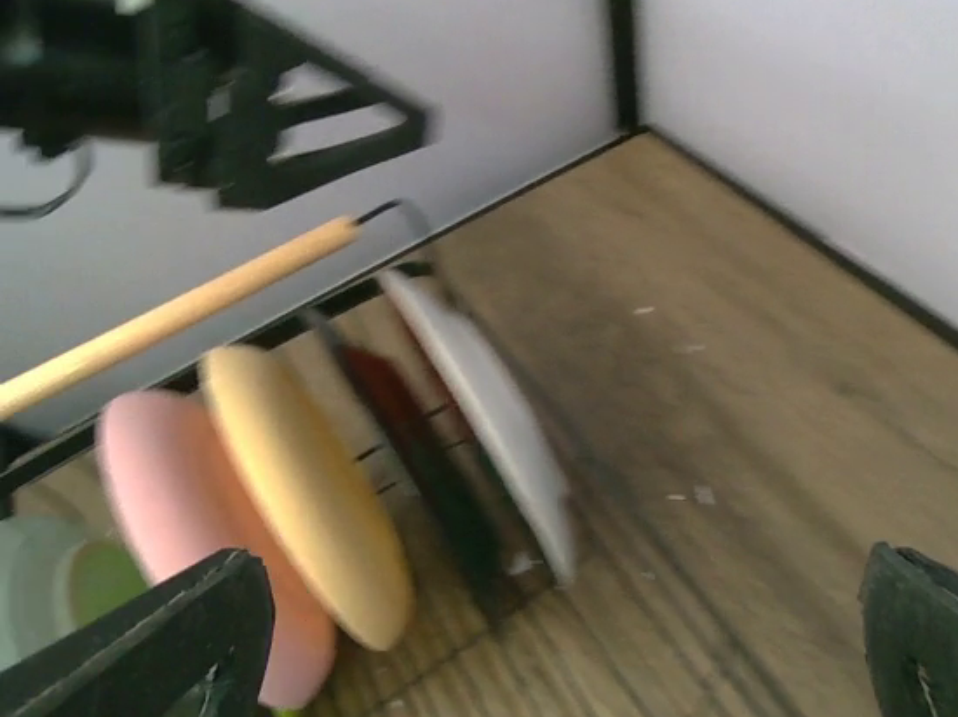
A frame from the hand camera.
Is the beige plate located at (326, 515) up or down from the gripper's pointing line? down
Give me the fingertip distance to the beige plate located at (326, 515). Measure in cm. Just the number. 25.5
